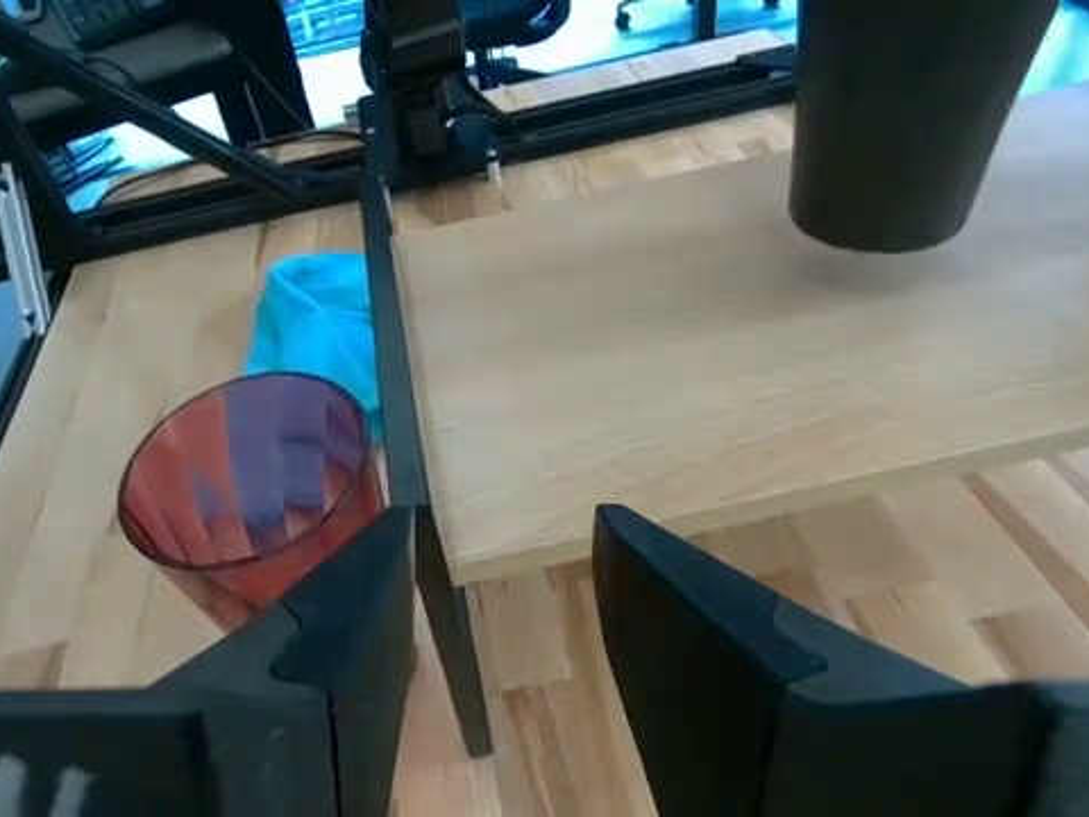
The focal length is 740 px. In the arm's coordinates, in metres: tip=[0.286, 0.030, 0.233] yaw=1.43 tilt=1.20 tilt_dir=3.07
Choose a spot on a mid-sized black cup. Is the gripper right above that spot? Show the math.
Mid-sized black cup: pixel (910, 64)
Where the gripper would land: (560, 796)
Offset right in the picture ≈ 0.127 m
Offset up in the picture ≈ 0.157 m
Picture right, in the arm's axes = (cos(yaw), sin(yaw)) = (cos(1.43), sin(1.43)) = (0.140, 0.990)
Picture up, in the arm's axes = (-sin(yaw), cos(yaw)) = (-0.990, 0.140)
Move = offset right × picture right + offset up × picture up = 0.127 × (0.140, 0.990) + 0.157 × (-0.990, 0.140) = (-0.138, 0.148) m
Goal = tip + move = (0.286, 0.030) + (-0.138, 0.148) = (0.148, 0.178) m
Distance to move = √((-0.138)² + 0.148²) = 0.202 m
Lined up (within 0.02 m)? 0.202 ≥ 0.02, so no
